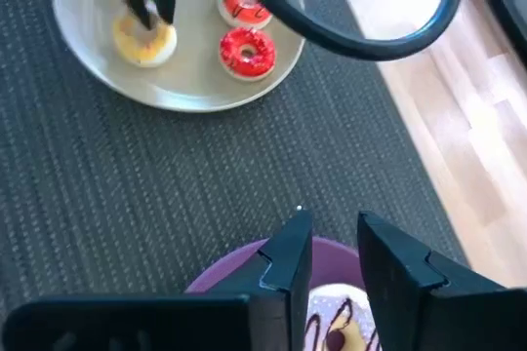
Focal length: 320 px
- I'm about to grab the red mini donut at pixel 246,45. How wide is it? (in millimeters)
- Roughly 48 mm
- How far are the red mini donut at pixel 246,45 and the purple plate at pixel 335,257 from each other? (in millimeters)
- Roughly 198 mm
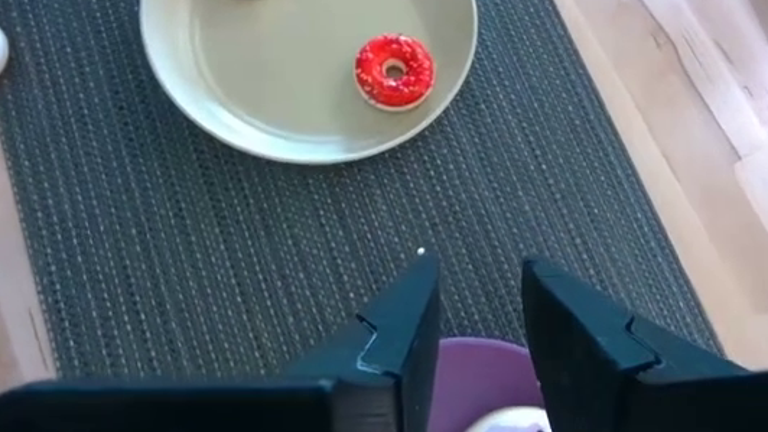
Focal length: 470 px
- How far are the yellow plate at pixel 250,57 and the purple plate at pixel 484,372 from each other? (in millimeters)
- Roughly 234 mm
